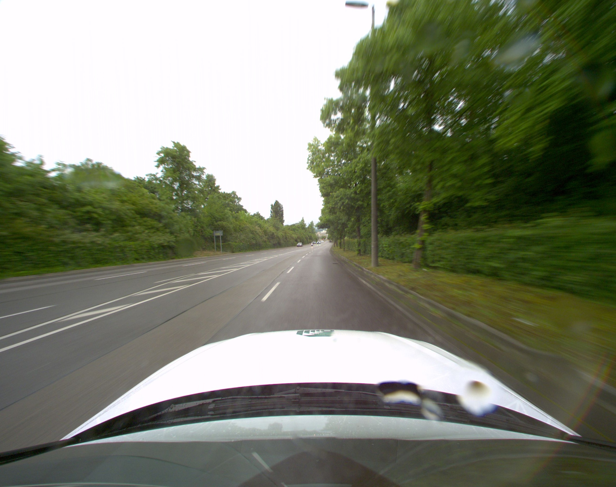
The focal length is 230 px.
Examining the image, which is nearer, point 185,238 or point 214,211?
point 185,238

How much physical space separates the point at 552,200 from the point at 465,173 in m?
4.23

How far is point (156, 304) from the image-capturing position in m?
5.78

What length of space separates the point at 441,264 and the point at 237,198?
65.7 meters

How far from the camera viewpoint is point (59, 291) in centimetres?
744

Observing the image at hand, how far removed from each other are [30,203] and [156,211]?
8939 mm

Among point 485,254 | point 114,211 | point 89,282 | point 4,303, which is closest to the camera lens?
point 485,254

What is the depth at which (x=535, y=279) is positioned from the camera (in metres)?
4.32

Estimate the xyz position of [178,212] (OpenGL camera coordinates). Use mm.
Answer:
(-16251, 3595, -28028)

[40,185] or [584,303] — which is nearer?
[584,303]

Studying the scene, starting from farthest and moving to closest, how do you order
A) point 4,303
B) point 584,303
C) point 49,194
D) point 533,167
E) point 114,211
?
point 114,211
point 49,194
point 533,167
point 4,303
point 584,303

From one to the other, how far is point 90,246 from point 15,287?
638 cm

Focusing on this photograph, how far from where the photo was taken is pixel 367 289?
294 inches

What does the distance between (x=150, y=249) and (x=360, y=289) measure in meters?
17.9

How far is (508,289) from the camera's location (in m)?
4.38

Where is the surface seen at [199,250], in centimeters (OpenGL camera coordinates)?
(-1350, -94, -2764)

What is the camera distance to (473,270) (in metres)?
5.76

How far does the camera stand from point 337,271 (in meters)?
12.2

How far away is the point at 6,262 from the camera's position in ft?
33.1

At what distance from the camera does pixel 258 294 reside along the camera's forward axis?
22.6ft

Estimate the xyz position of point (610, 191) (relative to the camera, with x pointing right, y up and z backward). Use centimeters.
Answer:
(848, 143, -656)

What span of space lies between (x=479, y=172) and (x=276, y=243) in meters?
52.1

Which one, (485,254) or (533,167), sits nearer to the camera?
(485,254)
